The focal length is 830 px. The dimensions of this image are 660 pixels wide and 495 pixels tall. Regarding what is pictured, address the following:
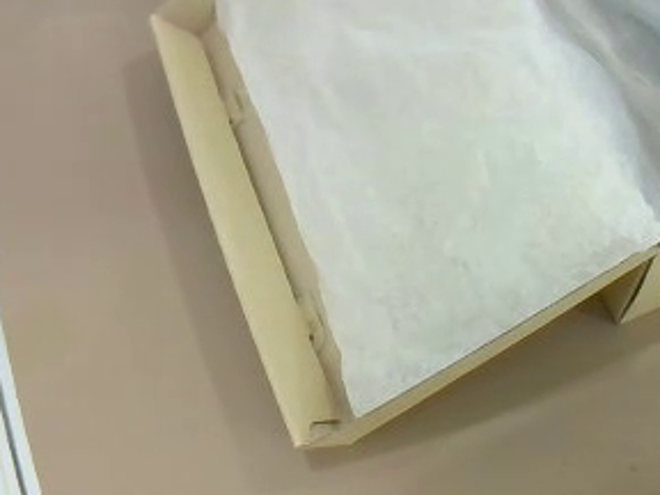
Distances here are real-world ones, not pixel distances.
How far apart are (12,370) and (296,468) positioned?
20.5 cm

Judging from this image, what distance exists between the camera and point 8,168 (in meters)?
0.593

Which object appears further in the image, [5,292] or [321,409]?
[5,292]

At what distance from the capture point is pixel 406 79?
0.476 m

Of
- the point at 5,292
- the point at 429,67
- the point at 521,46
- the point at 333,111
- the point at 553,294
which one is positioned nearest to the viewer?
the point at 553,294

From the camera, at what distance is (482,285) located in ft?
1.388

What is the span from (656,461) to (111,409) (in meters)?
0.331

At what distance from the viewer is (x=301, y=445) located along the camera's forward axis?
1.425 feet

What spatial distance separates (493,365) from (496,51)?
18.2 centimetres

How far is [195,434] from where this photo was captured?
487 mm

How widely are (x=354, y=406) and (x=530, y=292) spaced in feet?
0.424

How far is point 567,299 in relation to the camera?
0.386 meters

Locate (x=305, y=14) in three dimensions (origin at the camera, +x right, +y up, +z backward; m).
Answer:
(-0.018, 0.153, -0.534)

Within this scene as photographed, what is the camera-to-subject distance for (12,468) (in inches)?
25.21

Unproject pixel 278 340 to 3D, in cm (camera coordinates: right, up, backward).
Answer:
(-3.0, -5.2, -47.1)

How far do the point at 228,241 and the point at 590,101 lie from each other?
0.726 feet

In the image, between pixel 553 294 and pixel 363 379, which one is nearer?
pixel 553 294

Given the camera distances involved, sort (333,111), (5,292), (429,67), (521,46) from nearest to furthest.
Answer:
1. (521,46)
2. (429,67)
3. (333,111)
4. (5,292)

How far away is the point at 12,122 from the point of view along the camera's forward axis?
61.1cm

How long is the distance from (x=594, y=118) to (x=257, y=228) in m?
0.222

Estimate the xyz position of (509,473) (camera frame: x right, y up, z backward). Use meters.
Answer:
(0.100, -0.128, -0.450)

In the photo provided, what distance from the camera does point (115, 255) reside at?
0.547m

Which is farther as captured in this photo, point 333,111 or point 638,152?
point 333,111
